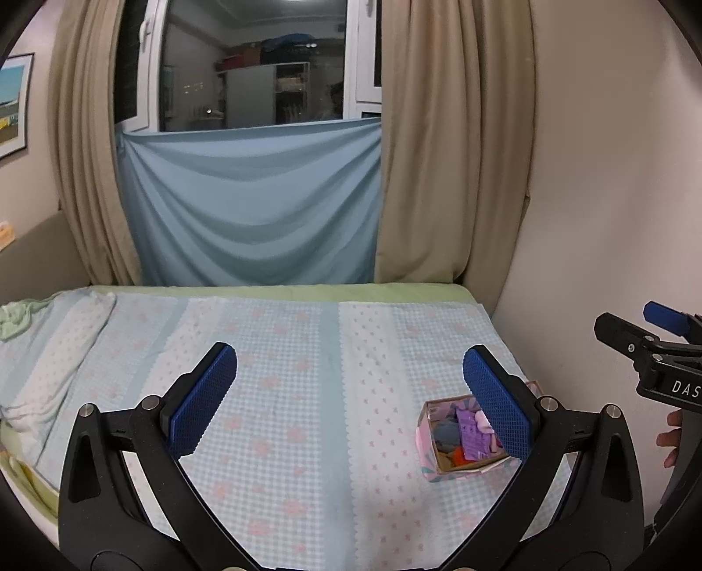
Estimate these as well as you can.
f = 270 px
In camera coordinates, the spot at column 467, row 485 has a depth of 0.420 metres.
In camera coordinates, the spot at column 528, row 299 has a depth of 0.847 metres.
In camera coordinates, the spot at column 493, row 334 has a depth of 0.848 metres.
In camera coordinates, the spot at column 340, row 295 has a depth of 1.050 metres.
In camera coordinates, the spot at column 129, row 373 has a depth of 0.603 metres.
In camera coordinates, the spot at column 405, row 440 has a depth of 0.542 metres.
